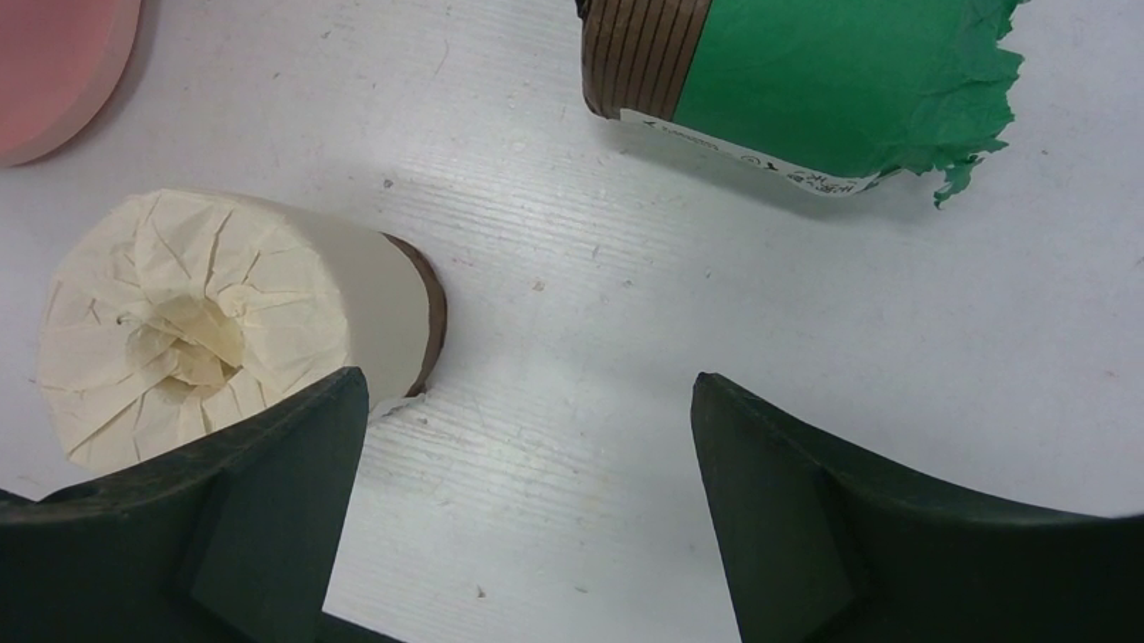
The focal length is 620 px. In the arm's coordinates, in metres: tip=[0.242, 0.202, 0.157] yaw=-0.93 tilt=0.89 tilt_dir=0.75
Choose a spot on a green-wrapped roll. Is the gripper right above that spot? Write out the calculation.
Green-wrapped roll: pixel (829, 70)
Going straight down, the gripper lands at: (573, 345)
Error right in the picture ≈ 0.091 m
Error up in the picture ≈ 0.095 m
Picture right, in the arm's axes = (cos(yaw), sin(yaw)) = (cos(-0.93), sin(-0.93)) = (0.598, -0.802)
Picture up, in the arm's axes = (-sin(yaw), cos(yaw)) = (0.802, 0.598)
Move = error right × picture right + error up × picture up = 0.091 × (0.598, -0.802) + 0.095 × (0.802, 0.598) = (0.131, -0.016) m
New position = tip + move = (0.242, 0.202) + (0.131, -0.016) = (0.373, 0.186) m
Distance to move = √(0.131² + (-0.016)²) = 0.132 m
Lined up (within 0.02 m)? 0.132 ≥ 0.02, so no
